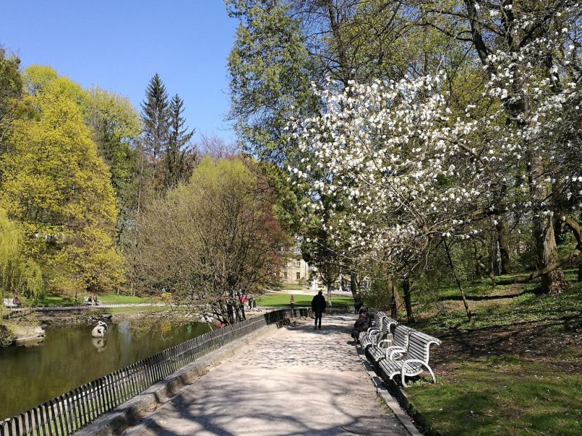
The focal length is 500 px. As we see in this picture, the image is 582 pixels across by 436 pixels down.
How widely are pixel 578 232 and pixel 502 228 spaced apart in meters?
6.41

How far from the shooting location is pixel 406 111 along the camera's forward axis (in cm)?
1109

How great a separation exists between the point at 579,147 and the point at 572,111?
0.63 m

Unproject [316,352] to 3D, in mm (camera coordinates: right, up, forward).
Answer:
(695, -3705, 13657)

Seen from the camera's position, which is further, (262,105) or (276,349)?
(262,105)

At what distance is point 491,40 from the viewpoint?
13.8 meters

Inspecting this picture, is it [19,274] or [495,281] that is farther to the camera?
[19,274]

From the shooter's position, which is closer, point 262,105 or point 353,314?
point 262,105

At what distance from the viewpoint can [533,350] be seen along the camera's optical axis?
31.1 feet

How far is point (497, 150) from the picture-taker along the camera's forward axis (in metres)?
9.84

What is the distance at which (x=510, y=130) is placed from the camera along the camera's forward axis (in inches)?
385

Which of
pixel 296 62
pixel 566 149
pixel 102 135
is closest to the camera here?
pixel 566 149

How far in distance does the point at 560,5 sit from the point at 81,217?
30.0m

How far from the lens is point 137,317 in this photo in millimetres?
28353

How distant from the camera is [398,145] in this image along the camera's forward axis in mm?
12182

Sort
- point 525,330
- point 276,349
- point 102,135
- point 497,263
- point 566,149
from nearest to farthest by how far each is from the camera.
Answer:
point 566,149 < point 525,330 < point 276,349 < point 497,263 < point 102,135

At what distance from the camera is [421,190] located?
1103 cm

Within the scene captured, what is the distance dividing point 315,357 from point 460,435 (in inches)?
289

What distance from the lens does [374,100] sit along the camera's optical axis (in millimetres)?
11884

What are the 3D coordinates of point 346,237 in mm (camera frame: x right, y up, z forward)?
(1769, -632, 15790)

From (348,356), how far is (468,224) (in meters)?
4.88

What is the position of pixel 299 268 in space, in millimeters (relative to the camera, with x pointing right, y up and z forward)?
(1382, -8001, 79126)

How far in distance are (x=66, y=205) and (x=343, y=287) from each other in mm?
18790
